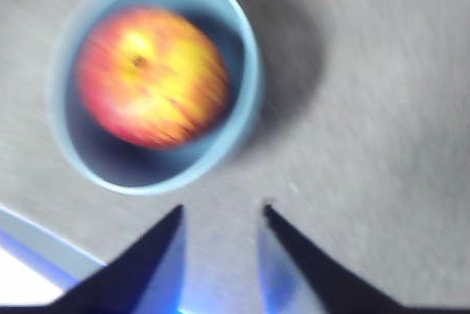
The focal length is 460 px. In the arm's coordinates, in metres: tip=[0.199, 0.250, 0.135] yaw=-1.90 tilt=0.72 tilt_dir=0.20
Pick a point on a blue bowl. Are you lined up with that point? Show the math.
Blue bowl: pixel (124, 168)
Spot straight below the gripper: (318, 226)
Gap right in the image ~ -0.099 m
Gap up in the image ~ 0.030 m
Image right, in the arm's axes = (cos(yaw), sin(yaw)) = (cos(-1.90), sin(-1.90)) = (-0.323, -0.946)
Image up, in the arm's axes = (-sin(yaw), cos(yaw)) = (0.946, -0.323)
Move = gap right * image right + gap up * image up = -0.099 * (-0.323, -0.946) + 0.030 * (0.946, -0.323) = (0.060, 0.084) m
New position = tip + move = (0.199, 0.250) + (0.060, 0.084) = (0.259, 0.334) m
Distance to move = sqrt(0.060**2 + 0.084**2) = 0.103 m
Lined up (within 0.02 m)? 0.103 >= 0.02, so no
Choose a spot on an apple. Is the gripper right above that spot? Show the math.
Apple: pixel (151, 76)
Spot straight below the gripper: (318, 226)
Gap right in the image ~ -0.066 m
Gap up in the image ~ 0.070 m
Image right, in the arm's axes = (cos(yaw), sin(yaw)) = (cos(-1.90), sin(-1.90)) = (-0.323, -0.946)
Image up, in the arm's axes = (-sin(yaw), cos(yaw)) = (0.946, -0.323)
Move = gap right * image right + gap up * image up = -0.066 * (-0.323, -0.946) + 0.070 * (0.946, -0.323) = (0.088, 0.040) m
New position = tip + move = (0.199, 0.250) + (0.088, 0.040) = (0.287, 0.290) m
Distance to move = sqrt(0.088**2 + 0.040**2) = 0.097 m
Lined up (within 0.02 m)? 0.097 >= 0.02, so no
